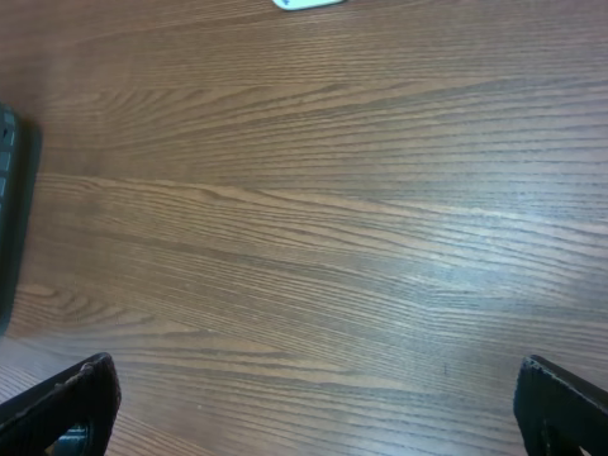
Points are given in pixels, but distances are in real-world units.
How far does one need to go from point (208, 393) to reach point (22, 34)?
674 millimetres

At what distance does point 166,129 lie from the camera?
52.6 cm

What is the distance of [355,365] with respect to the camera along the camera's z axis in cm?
38.5

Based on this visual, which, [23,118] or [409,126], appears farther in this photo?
[23,118]

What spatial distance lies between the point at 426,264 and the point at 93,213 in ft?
1.458

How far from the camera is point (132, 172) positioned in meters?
0.542

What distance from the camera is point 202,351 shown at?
459 mm

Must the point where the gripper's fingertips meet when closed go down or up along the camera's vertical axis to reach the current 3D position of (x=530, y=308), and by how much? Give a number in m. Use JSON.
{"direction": "down", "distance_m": 0.031}

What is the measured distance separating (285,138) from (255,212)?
0.087m

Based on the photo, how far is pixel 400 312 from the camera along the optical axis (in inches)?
14.71

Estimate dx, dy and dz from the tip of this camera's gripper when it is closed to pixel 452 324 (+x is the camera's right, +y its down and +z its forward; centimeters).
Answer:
(12.7, 5.0, 25.8)

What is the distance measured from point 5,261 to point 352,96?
53.7 centimetres

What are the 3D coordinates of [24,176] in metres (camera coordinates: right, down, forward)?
(-0.413, -0.076, 0.614)

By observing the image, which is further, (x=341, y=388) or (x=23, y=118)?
(x=23, y=118)

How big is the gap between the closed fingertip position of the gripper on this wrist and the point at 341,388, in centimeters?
31.6

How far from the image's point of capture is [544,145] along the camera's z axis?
34.2cm

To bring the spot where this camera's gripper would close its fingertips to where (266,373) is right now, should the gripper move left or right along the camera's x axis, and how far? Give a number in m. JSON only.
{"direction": "left", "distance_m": 0.040}

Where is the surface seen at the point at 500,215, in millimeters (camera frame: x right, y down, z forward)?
(170, -10, 349)

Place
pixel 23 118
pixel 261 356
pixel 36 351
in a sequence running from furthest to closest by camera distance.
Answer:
pixel 23 118
pixel 36 351
pixel 261 356

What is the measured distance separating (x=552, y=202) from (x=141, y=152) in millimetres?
474

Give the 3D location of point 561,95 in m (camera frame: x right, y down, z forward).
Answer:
(0.220, -0.113, 0.341)

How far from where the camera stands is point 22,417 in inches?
2.63

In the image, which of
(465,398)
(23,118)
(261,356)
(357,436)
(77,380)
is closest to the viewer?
(77,380)

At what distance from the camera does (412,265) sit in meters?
0.375

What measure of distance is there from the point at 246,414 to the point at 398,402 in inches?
6.33

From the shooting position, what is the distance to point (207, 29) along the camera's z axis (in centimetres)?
52.2

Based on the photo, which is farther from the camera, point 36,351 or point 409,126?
point 36,351
